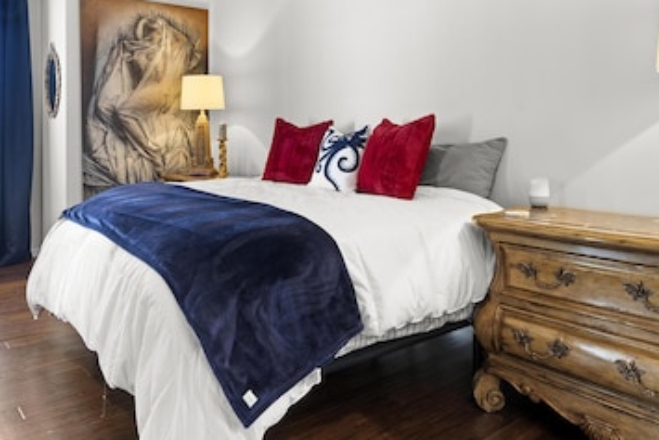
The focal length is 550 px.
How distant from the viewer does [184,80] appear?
442cm

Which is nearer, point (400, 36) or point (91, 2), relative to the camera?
point (400, 36)

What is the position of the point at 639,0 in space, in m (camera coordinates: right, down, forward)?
(1.32, -0.96, 2.50)

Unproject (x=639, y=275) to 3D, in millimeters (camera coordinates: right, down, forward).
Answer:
(990, 165, 2007)

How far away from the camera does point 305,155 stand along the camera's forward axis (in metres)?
3.48

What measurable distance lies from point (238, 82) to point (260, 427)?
352 cm

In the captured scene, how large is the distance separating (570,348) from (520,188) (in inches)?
40.8

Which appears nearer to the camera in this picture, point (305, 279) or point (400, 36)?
point (305, 279)

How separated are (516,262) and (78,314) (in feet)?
5.88

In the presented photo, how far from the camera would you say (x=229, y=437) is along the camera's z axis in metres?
1.70

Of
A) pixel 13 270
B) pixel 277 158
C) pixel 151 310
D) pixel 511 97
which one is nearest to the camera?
pixel 151 310

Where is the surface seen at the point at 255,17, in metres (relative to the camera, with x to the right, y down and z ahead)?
(-0.63, -1.71, 4.46)

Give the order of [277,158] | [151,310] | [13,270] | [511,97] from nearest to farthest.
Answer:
[151,310]
[511,97]
[277,158]
[13,270]

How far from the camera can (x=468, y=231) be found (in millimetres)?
2494

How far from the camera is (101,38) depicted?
13.7ft

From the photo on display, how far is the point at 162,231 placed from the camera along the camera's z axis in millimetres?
2028

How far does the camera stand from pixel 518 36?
9.55ft

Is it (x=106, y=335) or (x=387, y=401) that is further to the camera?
(x=387, y=401)

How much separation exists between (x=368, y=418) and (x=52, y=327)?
189cm

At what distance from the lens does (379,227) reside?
7.33 feet

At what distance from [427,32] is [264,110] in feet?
5.45

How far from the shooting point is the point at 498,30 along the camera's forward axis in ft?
9.78

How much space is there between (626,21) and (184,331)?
7.48 feet
